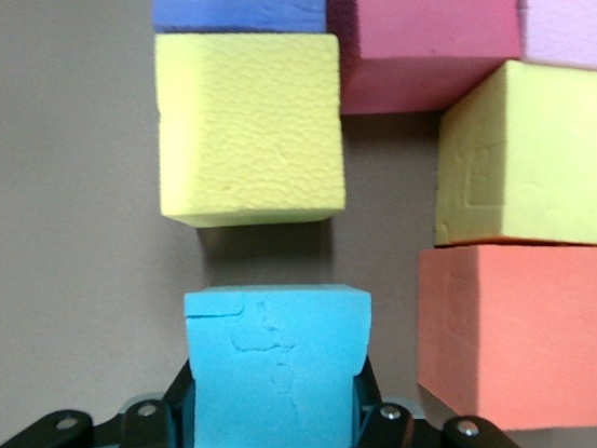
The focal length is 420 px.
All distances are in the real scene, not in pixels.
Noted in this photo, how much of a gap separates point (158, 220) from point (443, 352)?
137 mm

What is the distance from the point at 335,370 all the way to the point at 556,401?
78 mm

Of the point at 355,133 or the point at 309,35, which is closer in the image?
the point at 309,35

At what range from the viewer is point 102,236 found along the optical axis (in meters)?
0.190

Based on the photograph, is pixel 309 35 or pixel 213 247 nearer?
pixel 309 35

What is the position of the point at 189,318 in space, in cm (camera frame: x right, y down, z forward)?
(-3.5, 3.1, 13.6)

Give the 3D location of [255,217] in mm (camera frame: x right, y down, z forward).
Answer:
(-15, -2, 150)

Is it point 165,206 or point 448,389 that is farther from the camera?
point 448,389

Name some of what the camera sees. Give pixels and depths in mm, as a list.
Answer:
- orange block [529,333]: 141 mm

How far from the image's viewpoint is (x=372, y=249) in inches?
7.85

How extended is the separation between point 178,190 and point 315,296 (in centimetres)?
5.6

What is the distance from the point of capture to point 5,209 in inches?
7.40

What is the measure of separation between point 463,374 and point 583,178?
0.082 meters

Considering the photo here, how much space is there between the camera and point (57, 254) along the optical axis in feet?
0.617

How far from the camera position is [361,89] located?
0.564ft

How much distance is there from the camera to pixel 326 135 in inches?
5.41

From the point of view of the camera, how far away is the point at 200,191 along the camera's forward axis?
0.437ft

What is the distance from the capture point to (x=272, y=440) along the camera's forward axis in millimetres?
133
